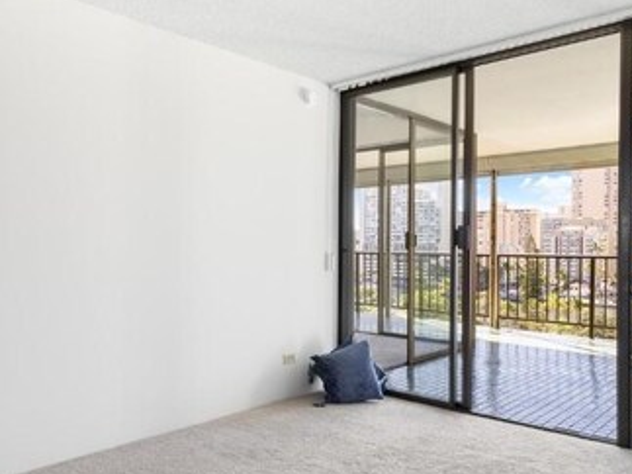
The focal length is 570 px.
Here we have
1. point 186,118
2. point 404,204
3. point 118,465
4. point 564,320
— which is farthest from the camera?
point 564,320

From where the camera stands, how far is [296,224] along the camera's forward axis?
161 inches

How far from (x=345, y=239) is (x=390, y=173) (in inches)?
23.8

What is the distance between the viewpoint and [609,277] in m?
6.06

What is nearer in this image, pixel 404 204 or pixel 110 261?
pixel 110 261

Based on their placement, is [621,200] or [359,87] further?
[359,87]

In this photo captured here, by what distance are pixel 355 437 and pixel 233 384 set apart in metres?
0.91

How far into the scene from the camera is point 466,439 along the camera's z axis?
3125mm

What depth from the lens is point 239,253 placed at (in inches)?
147

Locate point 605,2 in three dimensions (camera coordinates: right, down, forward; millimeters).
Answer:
(1448, -1164, 2816)

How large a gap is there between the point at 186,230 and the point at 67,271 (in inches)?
28.5

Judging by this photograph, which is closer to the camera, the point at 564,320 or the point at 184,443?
the point at 184,443

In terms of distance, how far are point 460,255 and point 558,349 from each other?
8.66ft

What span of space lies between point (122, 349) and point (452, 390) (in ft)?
6.78

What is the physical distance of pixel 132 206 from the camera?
318 cm

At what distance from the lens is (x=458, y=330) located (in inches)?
148

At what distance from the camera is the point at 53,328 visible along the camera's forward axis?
9.44 ft

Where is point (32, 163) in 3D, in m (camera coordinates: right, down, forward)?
(-1.34, -0.35, 2.80)

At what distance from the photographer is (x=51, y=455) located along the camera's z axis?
2855 mm

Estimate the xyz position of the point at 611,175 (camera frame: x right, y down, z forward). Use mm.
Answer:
(2888, -598, 5475)

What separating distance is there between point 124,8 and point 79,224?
114 centimetres

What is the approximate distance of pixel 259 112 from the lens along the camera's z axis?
12.6 ft

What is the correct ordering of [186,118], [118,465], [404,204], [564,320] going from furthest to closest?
[564,320], [404,204], [186,118], [118,465]
